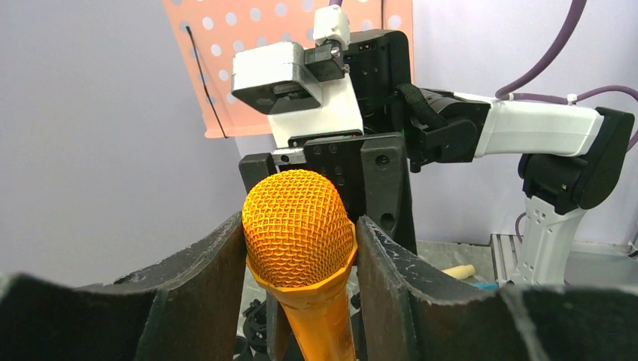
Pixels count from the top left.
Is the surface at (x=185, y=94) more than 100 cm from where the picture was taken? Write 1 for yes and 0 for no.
0

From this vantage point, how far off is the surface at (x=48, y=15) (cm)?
about 52.3 cm

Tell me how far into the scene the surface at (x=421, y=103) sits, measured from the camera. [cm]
about 26.3 cm

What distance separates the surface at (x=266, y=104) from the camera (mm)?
about 193 mm

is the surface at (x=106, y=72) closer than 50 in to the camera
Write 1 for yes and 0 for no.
1

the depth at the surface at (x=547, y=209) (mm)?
about 444 mm

